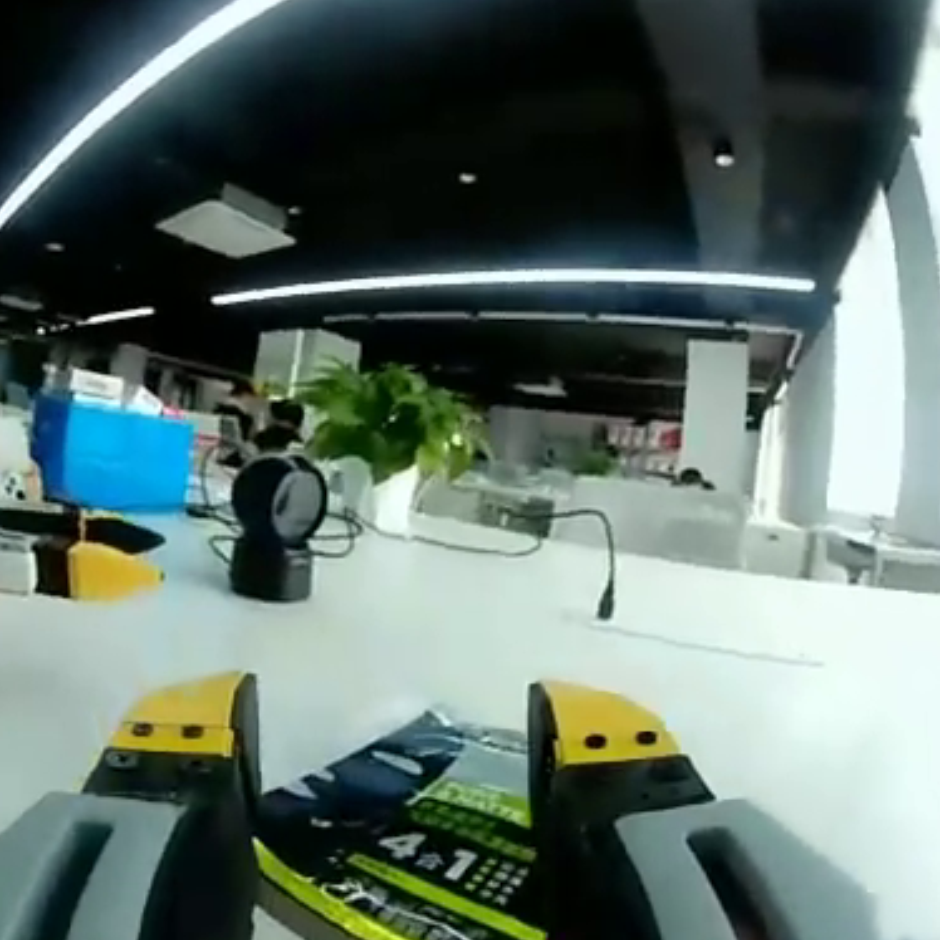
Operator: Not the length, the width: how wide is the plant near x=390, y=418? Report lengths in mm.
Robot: I'd say 209 mm.
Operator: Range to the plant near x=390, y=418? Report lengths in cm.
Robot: Roughly 95.5 cm from the viewpoint.
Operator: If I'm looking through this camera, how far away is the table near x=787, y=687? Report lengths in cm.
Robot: About 32.6 cm.
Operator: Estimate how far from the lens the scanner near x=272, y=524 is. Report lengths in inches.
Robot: About 18.0 in from the camera.
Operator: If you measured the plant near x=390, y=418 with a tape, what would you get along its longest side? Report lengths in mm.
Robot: That's around 320 mm.
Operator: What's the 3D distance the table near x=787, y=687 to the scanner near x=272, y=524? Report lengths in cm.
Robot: Estimated: 47.5 cm.
